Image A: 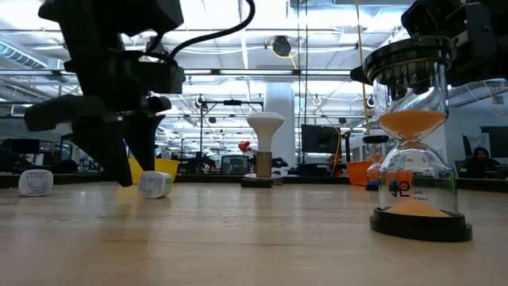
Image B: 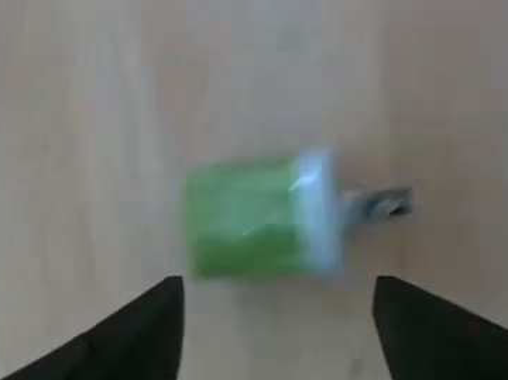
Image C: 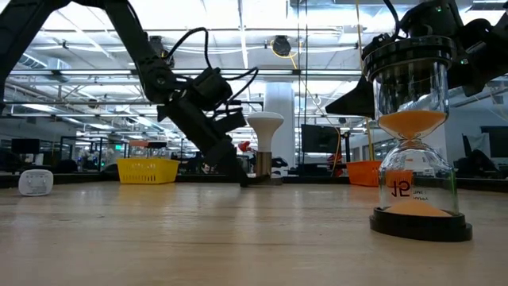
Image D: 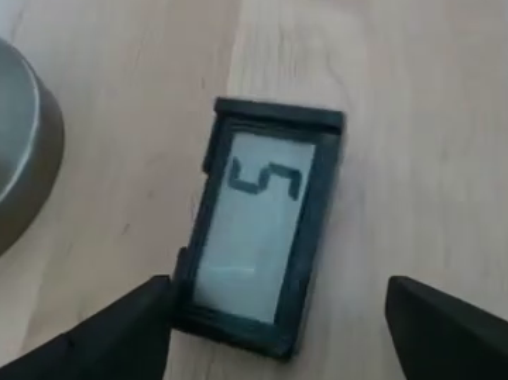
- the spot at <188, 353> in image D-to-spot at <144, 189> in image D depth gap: 1.0 in.
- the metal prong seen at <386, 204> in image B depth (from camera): 4.6 in.
